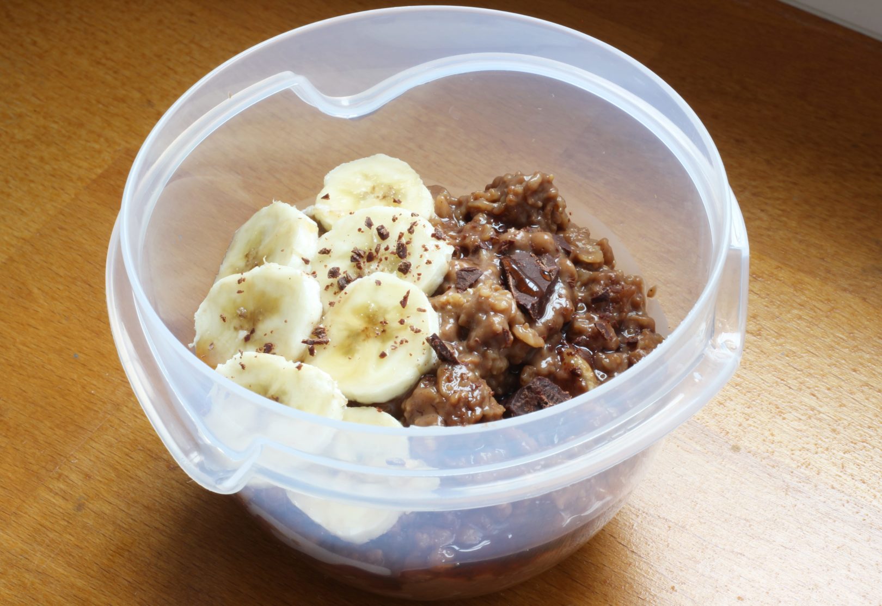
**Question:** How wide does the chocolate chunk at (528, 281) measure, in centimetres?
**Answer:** 1.4

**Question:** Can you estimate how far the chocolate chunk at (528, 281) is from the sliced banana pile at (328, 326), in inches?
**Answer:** 2.1

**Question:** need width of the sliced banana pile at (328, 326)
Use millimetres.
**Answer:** 58

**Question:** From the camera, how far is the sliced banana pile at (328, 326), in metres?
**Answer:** 0.349

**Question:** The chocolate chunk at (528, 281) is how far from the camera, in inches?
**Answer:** 14.1

